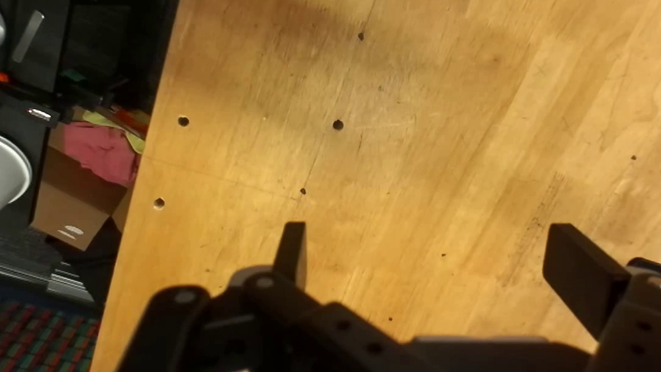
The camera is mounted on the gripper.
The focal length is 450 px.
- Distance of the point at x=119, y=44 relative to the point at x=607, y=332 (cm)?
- 129.3 cm or so.
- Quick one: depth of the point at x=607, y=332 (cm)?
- 8.9 cm from the camera.
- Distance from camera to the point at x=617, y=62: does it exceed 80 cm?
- No
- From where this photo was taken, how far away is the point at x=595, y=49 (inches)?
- Depth: 15.4 in.
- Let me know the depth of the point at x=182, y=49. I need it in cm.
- About 35.8 cm.
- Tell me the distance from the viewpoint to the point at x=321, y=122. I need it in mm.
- Maybe 393 mm.
